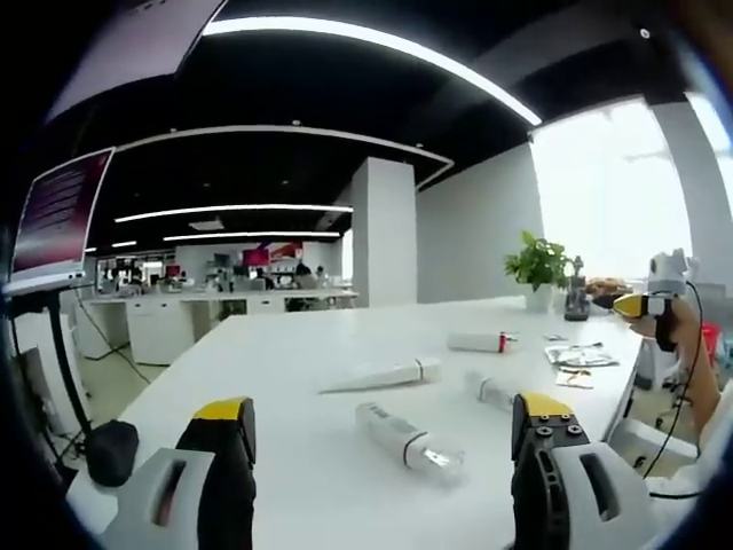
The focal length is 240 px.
[request] Need depth of the surface at <393, 220> from the camera. Give it in cm. Roughly is fine. Just the number.
[reply] 323
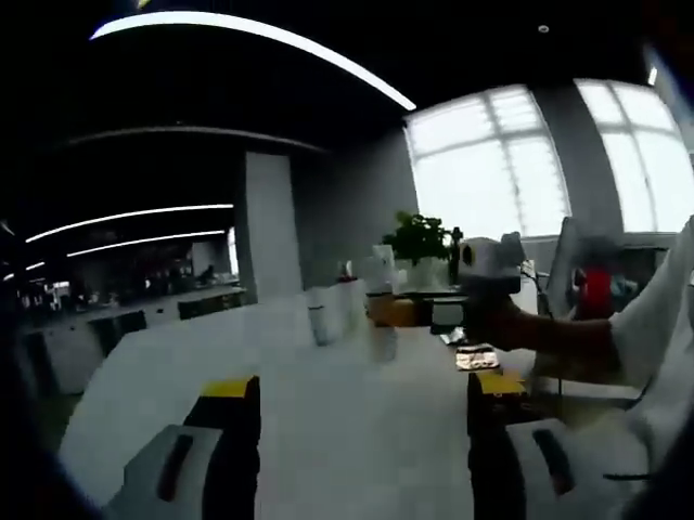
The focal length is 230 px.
[request] Need depth of the surface at <474, 179> from the camera. Give it in cm. Roughly is fine. Just the number.
[reply] 181
